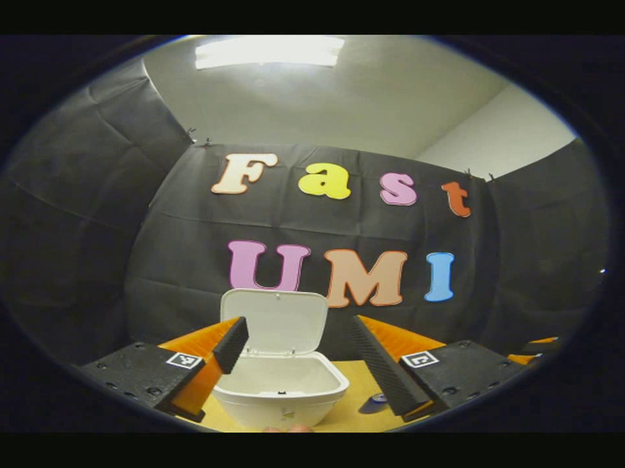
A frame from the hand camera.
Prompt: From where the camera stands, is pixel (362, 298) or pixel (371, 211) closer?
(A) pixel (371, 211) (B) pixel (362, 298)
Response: B

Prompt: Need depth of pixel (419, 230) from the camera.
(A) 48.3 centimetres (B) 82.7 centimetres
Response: B

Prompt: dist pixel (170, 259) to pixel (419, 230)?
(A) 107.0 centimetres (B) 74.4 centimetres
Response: A

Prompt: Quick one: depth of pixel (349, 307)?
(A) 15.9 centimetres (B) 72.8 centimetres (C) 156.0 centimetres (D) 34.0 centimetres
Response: B

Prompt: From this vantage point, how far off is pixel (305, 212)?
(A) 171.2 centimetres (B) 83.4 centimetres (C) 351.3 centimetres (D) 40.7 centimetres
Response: B

